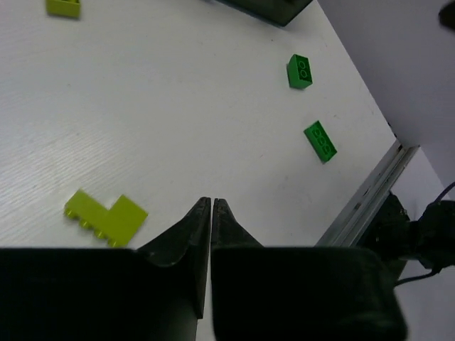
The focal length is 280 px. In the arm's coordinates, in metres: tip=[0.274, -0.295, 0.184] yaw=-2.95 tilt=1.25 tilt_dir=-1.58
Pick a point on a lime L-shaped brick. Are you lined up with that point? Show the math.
Lime L-shaped brick: at (116, 224)
Going straight down, the gripper lands at: (140, 228)
Error right in the picture: about -0.023 m
Error up in the picture: about 0.003 m
Picture right, in the arm's axes = (cos(yaw), sin(yaw)) = (cos(-2.95), sin(-2.95)) = (-0.982, -0.190)
Picture up, in the arm's axes = (-sin(yaw), cos(yaw)) = (0.190, -0.982)
Move = error right * picture right + error up * picture up = -0.023 * (-0.982, -0.190) + 0.003 * (0.190, -0.982) = (0.023, 0.001) m
New position = tip + move = (0.274, -0.295) + (0.023, 0.001) = (0.297, -0.294) m
Distance to move = sqrt(0.023^2 + 0.001^2) = 0.023 m
Lined up (within 0.02 m)? 0.023 >= 0.02, so no
